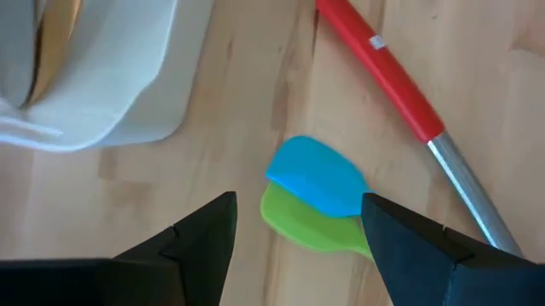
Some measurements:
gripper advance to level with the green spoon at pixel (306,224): 5.3cm
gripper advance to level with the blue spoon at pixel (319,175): 6.4cm
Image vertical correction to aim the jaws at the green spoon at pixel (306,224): down
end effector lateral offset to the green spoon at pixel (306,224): right by 1.0cm
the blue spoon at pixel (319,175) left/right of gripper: right
